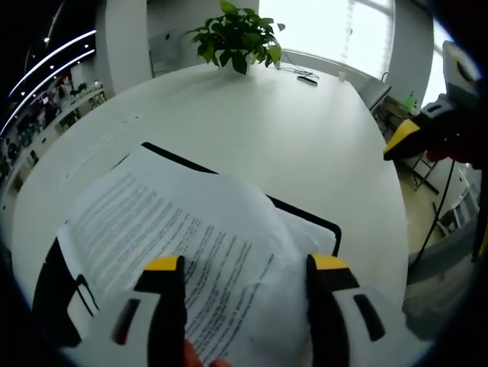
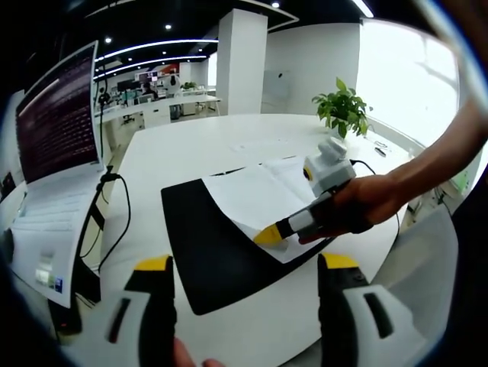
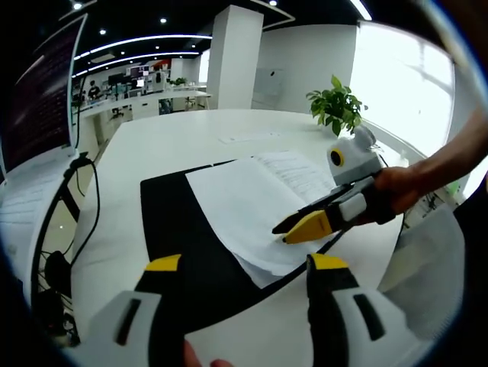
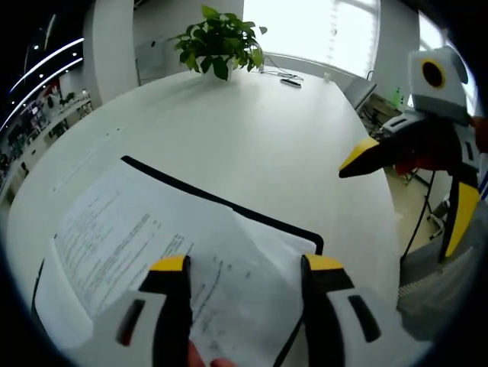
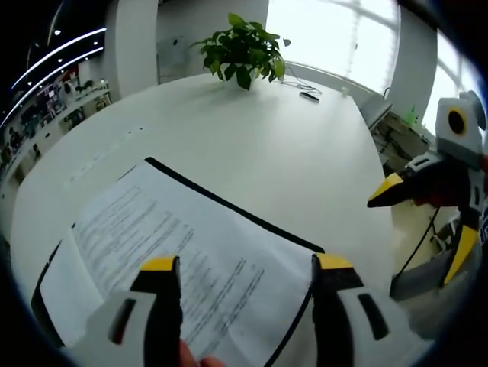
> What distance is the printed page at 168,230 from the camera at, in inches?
6.3 inches
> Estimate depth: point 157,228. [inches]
6.3 inches
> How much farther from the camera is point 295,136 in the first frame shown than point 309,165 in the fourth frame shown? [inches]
1.5 inches
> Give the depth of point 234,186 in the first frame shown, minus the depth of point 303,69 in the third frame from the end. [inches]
-83.2 inches
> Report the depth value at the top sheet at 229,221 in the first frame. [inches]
5.5 inches
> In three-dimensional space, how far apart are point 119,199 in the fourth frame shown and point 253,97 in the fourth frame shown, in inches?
17.1 inches
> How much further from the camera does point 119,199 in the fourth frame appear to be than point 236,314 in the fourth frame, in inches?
2.5 inches
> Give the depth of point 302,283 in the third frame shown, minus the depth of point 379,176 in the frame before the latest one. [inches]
-1.7 inches
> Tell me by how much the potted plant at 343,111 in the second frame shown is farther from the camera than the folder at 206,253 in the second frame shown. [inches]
19.8 inches
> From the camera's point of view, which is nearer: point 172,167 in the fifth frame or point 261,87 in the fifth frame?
point 172,167 in the fifth frame
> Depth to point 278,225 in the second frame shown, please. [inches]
8.6 inches
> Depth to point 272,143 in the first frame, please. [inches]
9.5 inches
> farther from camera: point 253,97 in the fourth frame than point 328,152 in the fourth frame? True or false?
true
